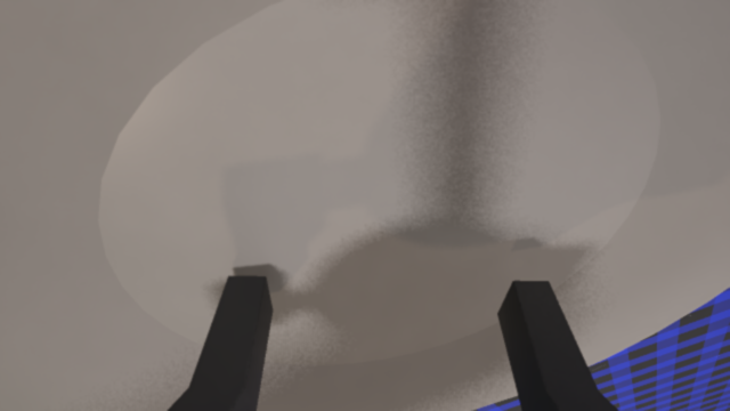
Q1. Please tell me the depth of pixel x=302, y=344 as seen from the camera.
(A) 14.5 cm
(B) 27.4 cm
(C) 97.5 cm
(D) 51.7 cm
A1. (A) 14.5 cm

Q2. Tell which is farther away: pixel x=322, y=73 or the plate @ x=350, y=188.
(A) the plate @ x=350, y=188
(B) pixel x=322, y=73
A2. (A) the plate @ x=350, y=188

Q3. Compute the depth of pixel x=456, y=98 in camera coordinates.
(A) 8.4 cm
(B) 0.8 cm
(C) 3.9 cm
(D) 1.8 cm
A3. (A) 8.4 cm

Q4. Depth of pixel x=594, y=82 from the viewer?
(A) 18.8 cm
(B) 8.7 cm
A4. (B) 8.7 cm

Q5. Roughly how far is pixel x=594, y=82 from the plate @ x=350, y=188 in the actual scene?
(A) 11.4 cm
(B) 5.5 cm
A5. (B) 5.5 cm

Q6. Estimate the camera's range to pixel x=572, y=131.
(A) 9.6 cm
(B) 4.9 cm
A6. (A) 9.6 cm

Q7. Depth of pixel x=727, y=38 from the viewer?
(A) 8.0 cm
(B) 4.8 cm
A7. (A) 8.0 cm

